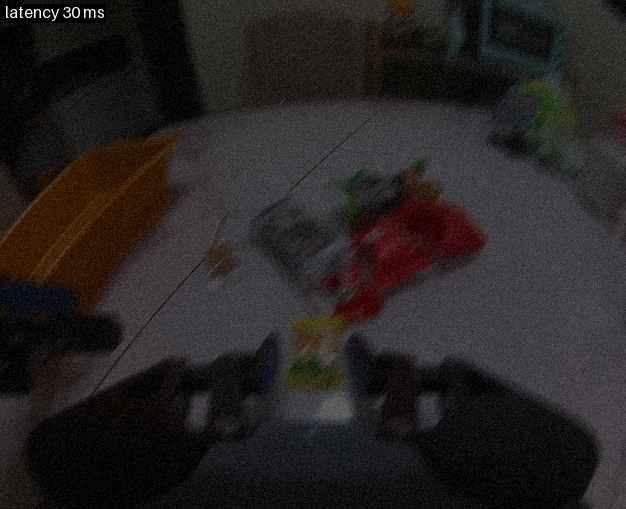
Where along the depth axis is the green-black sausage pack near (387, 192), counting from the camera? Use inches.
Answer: Around 9 inches.
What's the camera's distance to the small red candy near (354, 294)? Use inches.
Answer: Around 7 inches.
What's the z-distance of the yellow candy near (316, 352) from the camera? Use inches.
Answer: Around 6 inches.
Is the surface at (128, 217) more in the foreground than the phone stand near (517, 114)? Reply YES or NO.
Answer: YES.
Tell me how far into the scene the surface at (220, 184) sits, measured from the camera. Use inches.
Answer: Around 12 inches.
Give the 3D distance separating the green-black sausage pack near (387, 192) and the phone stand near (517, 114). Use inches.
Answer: Around 12 inches.
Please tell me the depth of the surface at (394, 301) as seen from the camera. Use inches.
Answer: Around 8 inches.
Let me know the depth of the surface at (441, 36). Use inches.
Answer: Around 27 inches.
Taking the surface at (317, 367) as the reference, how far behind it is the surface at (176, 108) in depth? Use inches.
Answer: Around 93 inches.
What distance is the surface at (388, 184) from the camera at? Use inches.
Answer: Around 9 inches.
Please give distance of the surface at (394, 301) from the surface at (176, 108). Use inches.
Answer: Around 129 inches.
